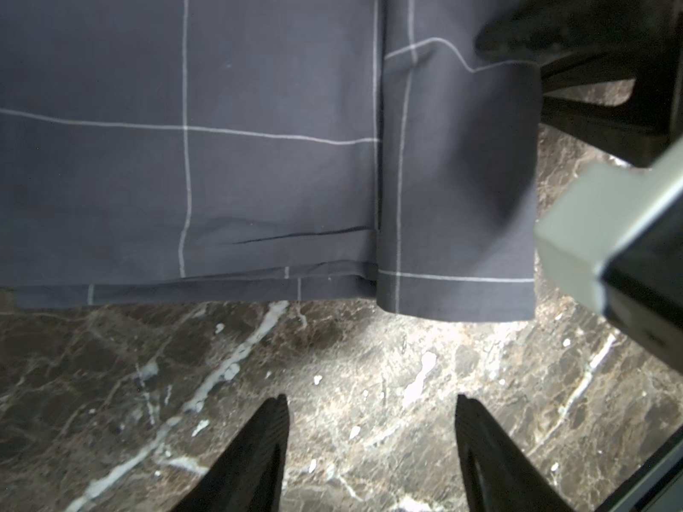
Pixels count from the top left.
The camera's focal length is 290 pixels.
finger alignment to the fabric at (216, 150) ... 6.4 cm to the left / 7.0 cm up
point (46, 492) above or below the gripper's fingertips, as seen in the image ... below
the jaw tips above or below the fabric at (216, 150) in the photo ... below
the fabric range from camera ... 11.3 cm
